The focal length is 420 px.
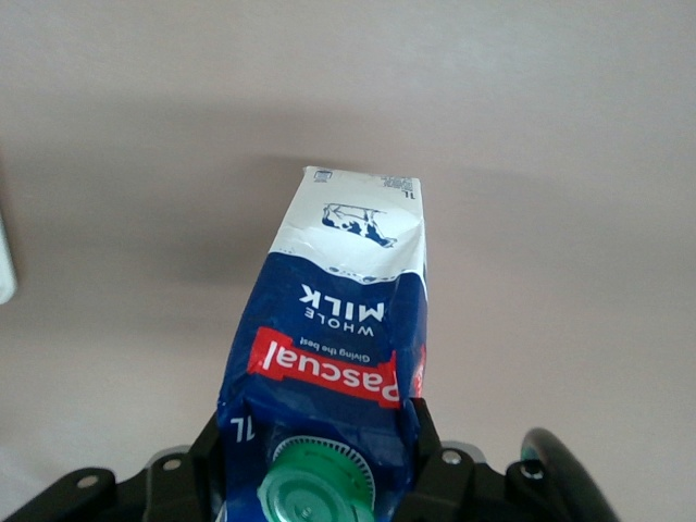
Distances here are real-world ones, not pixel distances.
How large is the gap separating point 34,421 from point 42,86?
448mm

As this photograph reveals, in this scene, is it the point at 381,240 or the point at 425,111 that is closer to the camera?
the point at 381,240

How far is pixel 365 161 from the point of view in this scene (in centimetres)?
42.2

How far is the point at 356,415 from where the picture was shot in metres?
0.131

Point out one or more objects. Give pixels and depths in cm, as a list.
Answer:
- green cap (315, 488): 11.8 cm

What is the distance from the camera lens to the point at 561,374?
1.695 ft

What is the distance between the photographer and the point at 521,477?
102mm

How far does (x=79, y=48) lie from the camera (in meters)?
0.390

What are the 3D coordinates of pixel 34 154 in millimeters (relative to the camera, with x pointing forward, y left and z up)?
(431, 327, 111)

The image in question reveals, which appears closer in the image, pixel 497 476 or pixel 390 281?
pixel 497 476

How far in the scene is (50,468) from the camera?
0.612m

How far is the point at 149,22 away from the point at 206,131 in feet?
0.340

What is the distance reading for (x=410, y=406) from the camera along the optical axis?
140 mm

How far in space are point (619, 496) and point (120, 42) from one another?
83.2cm

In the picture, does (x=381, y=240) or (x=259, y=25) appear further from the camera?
(x=259, y=25)

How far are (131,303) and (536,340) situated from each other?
19.05 inches

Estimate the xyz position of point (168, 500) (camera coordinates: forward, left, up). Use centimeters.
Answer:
(9.2, 4.0, -5.2)

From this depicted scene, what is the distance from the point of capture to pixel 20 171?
43.8 cm
